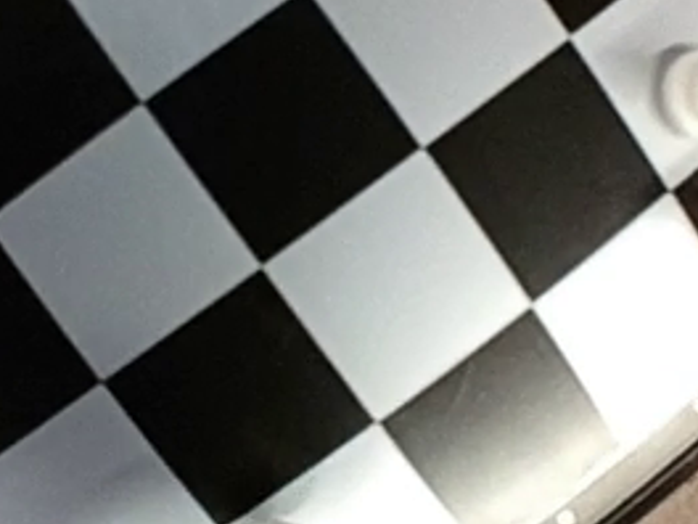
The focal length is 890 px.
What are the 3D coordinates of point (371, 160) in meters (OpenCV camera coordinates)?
(0.004, -0.016, 0.140)

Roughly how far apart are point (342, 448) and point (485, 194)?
4.7 centimetres

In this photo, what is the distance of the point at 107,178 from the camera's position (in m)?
0.14

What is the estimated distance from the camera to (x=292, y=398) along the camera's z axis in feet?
0.47

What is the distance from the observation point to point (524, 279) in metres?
0.14

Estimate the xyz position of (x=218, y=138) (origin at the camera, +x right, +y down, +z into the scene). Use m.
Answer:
(-0.020, -0.019, 0.136)

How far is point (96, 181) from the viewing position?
0.14 meters

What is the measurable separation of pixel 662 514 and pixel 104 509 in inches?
4.29

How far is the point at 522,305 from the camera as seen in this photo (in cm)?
14.5

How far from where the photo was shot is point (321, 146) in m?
0.14

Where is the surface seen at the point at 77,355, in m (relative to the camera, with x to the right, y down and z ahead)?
(-0.043, 0.015, 0.137)

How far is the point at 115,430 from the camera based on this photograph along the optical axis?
139mm

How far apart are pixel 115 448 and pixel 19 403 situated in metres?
0.02

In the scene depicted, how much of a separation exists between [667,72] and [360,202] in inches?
2.26

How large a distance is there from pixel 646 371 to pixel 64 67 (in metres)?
0.11

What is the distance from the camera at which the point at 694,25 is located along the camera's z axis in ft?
0.47

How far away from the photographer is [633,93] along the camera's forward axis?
0.473 ft

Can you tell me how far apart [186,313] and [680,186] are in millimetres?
86
